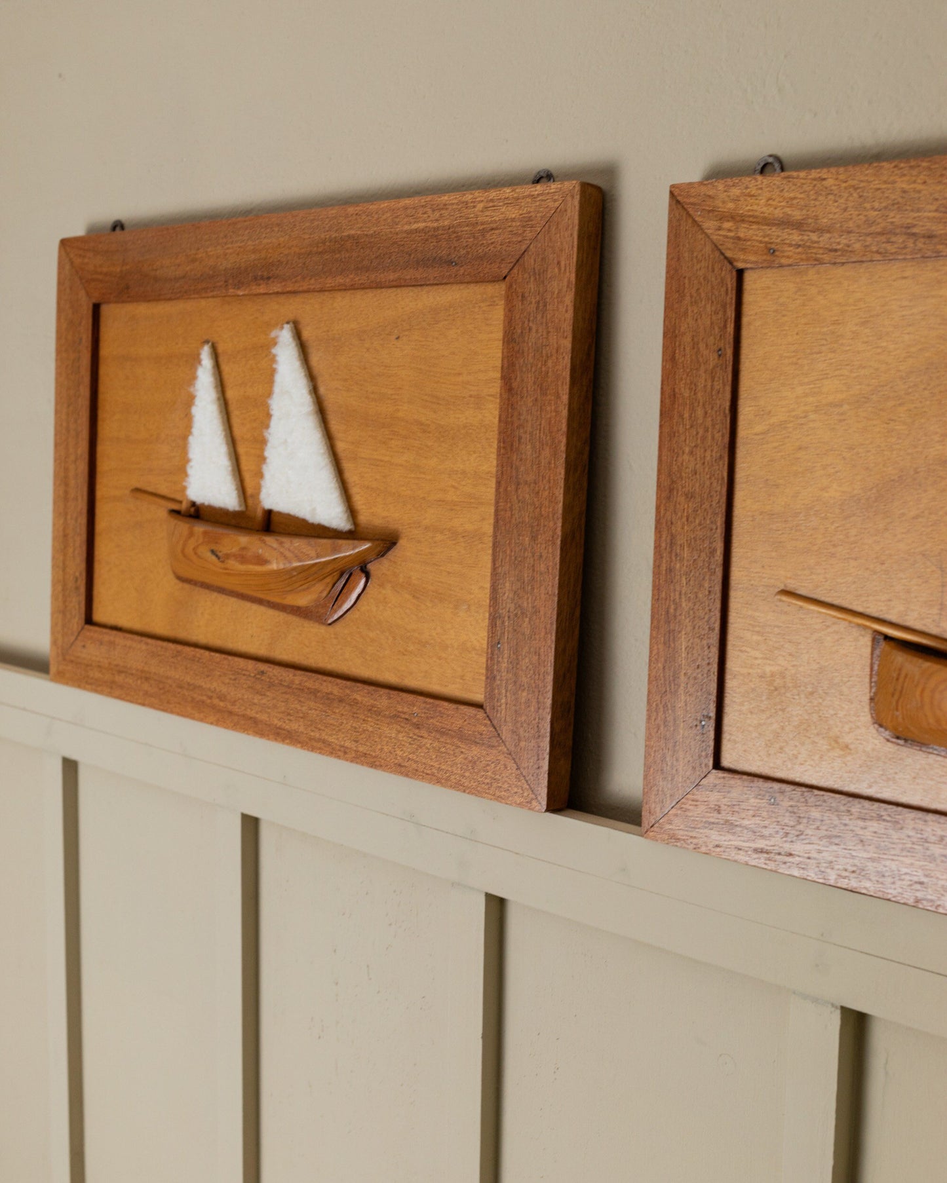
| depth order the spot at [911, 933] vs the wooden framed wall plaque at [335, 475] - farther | the wooden framed wall plaque at [335, 475] |
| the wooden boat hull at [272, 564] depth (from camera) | 83 cm |
